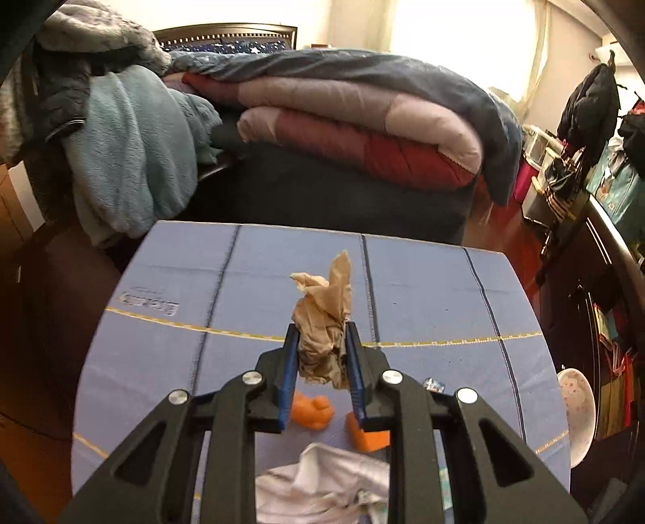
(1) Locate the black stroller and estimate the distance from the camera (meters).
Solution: I'd need a view that shows the black stroller, and this one doesn't.
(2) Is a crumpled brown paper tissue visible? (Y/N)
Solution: Y
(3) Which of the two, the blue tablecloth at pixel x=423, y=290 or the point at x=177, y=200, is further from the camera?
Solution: My answer is the point at x=177, y=200.
